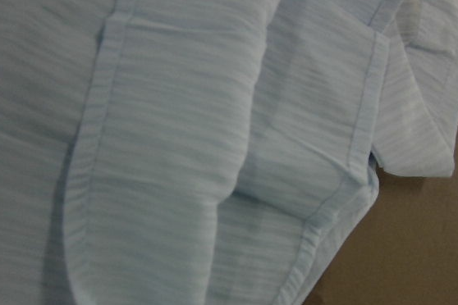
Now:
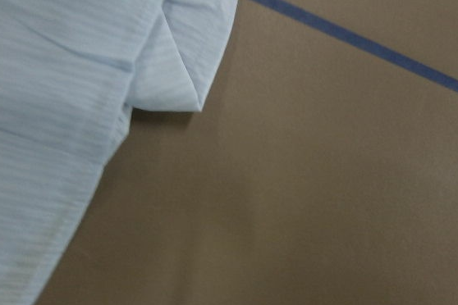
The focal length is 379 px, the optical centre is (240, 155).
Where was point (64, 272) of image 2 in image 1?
out of view
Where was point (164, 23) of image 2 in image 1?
[410, 73]
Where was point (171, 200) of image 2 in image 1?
[413, 278]
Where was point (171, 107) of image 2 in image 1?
[418, 172]
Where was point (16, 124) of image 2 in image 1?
[274, 194]
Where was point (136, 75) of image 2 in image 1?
[385, 134]
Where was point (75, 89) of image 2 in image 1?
[329, 151]
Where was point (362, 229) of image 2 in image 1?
out of view
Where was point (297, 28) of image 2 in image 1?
out of view
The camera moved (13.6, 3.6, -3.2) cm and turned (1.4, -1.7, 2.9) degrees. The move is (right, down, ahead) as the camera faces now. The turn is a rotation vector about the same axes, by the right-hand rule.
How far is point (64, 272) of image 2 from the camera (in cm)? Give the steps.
Same point in image 1: out of view, so can't triangulate
Depth ≈ 19.7 cm
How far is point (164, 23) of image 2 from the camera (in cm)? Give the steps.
Same point in image 1: (410, 73)
Lens distortion: small
Corrected for the turn = (410, 73) rotated by (-1.4, 1.7, -2.9) degrees = (419, 73)
Shift in x = 419 − 164 = 255 px
Pixels from centre = 419 − 240 = 179 px
Depth = (focal length × move right − pixels from centre × move ahead) ÷ shift = (379 × 13.6 − 179 × (-3.2)) ÷ 255 = (5154.4 − (-572.8)) ÷ 255 = 5727.2 ÷ 255 = 22.5 cm
